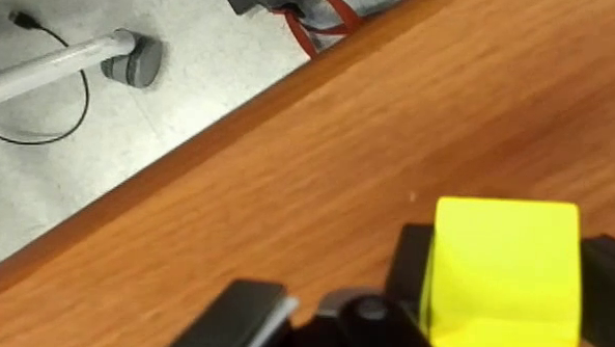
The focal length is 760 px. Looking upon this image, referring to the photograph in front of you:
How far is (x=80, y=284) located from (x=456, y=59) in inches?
4.57

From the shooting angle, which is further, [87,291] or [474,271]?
[87,291]

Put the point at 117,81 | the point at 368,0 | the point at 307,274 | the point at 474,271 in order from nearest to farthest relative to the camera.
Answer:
the point at 474,271
the point at 307,274
the point at 368,0
the point at 117,81

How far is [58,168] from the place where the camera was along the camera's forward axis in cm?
103.6

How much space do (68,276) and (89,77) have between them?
830 mm

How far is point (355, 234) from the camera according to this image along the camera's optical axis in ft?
0.63

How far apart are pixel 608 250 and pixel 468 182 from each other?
0.04 meters

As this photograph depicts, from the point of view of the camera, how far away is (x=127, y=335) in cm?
21.1

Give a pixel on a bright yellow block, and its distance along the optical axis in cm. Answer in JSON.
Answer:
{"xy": [505, 279], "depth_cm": 14.2}

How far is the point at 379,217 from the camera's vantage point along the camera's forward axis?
189 mm

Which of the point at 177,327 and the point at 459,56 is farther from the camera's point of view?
the point at 177,327

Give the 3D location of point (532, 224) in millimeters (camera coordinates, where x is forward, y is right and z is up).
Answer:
(148, 45, -10)

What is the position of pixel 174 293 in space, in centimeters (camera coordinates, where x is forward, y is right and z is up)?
(20.6, -3.5, -3.2)

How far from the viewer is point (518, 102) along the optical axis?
0.578 ft

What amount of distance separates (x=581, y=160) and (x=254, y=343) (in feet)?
0.33

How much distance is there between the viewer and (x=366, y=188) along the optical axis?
18.9 cm

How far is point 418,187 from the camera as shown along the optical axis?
0.608 ft

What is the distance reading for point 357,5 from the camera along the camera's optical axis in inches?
35.80
